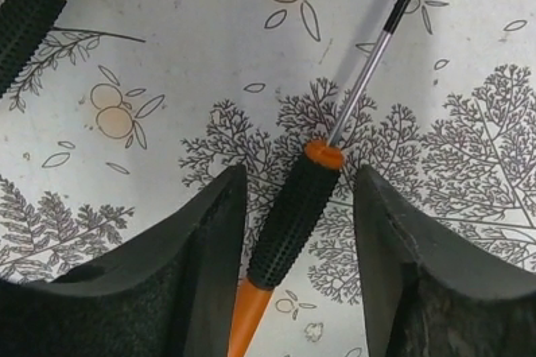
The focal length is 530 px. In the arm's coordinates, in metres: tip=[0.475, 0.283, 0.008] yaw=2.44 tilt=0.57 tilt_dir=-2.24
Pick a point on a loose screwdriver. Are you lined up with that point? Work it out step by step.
Loose screwdriver: at (286, 233)
Going straight down, the gripper lands at: (298, 177)
Offset right in the picture ≈ -0.003 m
Offset up in the picture ≈ -0.015 m
Picture right, in the arm's axes = (cos(yaw), sin(yaw)) = (cos(2.44), sin(2.44)) = (-0.764, 0.645)
Picture up, in the arm's axes = (-sin(yaw), cos(yaw)) = (-0.645, -0.764)
Move = offset right × picture right + offset up × picture up = -0.003 × (-0.764, 0.645) + (-0.015) × (-0.645, -0.764) = (0.012, 0.010) m
Target = tip + move = (0.475, 0.283) + (0.012, 0.010) = (0.487, 0.293) m
Length of the move = √(0.012² + 0.010²) = 0.016 m
Lined up (within 0.02 m)? 0.016 < 0.02, so yes
